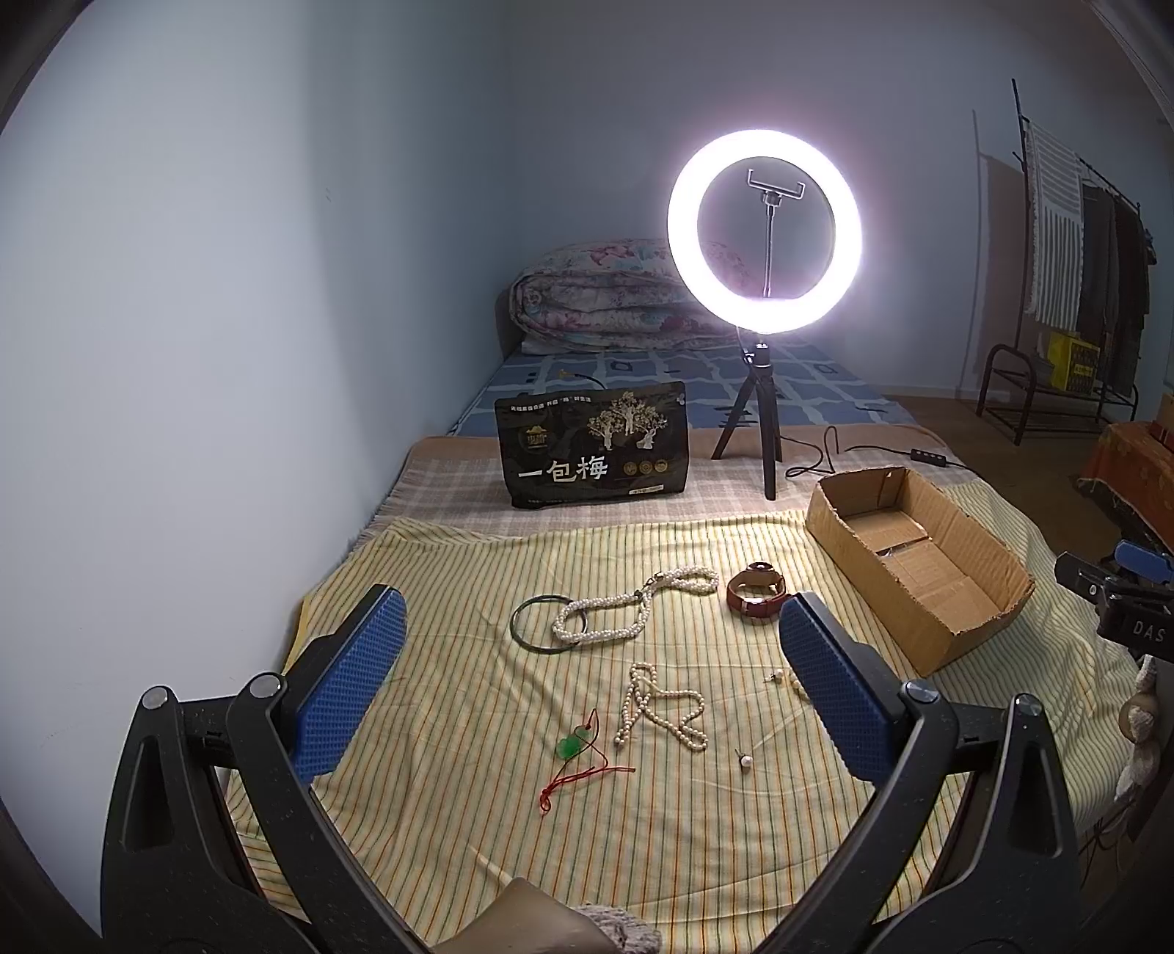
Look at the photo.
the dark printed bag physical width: 14.1 centimeters
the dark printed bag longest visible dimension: 23.5 centimeters
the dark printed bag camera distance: 55.9 centimeters
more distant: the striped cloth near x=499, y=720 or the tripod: the tripod
